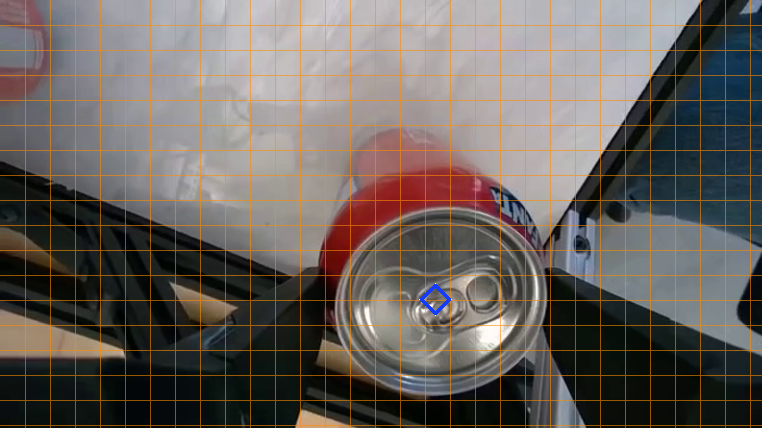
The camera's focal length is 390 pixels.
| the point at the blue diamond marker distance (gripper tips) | 15 mm |
